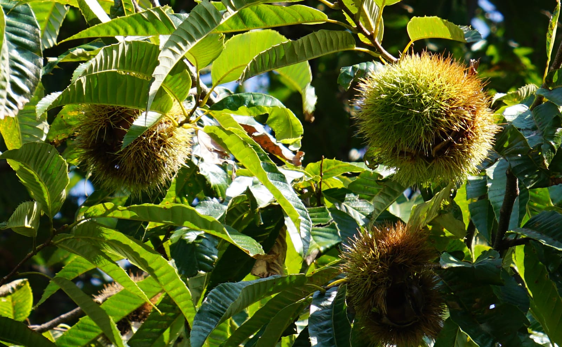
Question: Is the spiny husk at pixel (426, 119)'s width under 4 centimetres?
Answer: No.

